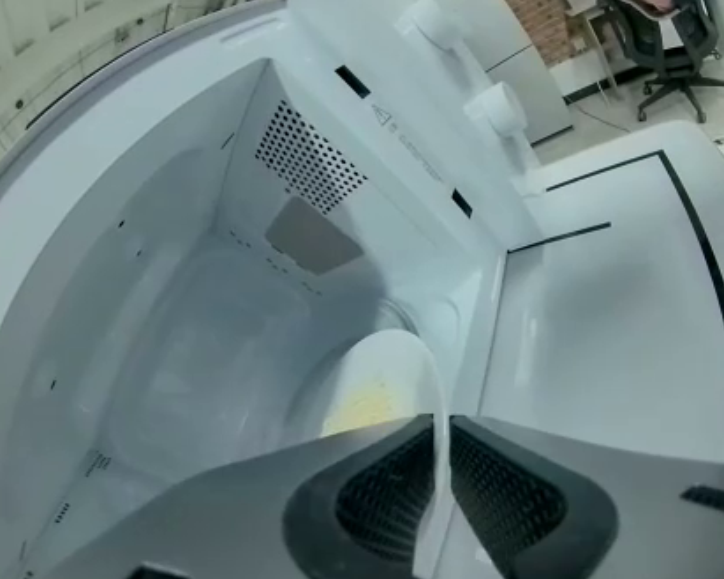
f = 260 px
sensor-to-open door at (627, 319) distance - 4 in
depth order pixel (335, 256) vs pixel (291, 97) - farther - Pixel (335, 256)
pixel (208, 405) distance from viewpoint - 11 in
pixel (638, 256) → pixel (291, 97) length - 9 in
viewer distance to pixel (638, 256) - 5 in
